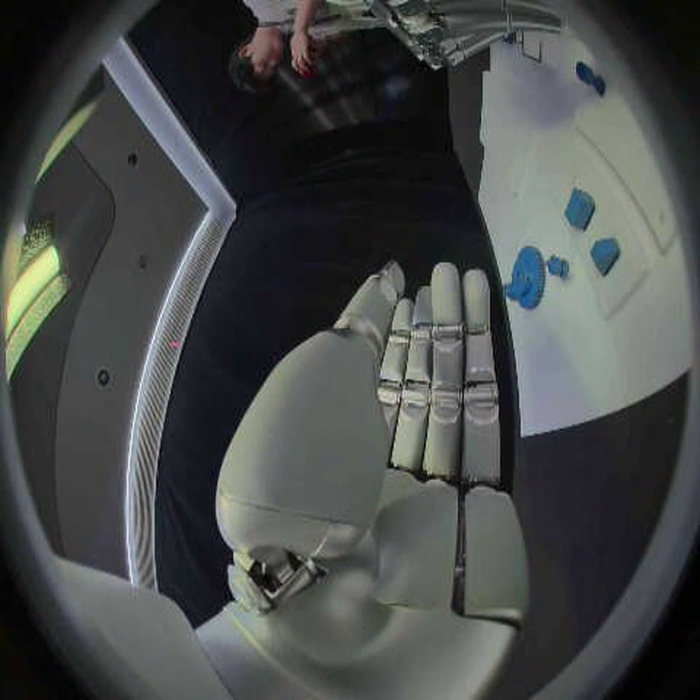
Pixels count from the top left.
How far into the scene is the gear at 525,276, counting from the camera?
17.0 centimeters.
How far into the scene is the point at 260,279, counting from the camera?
109.4 centimeters.
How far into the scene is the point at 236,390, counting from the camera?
92.5 centimeters.
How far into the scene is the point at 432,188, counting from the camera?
80.2 centimeters.
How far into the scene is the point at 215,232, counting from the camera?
151.7 centimeters.
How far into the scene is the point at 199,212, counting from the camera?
140.2 centimeters.
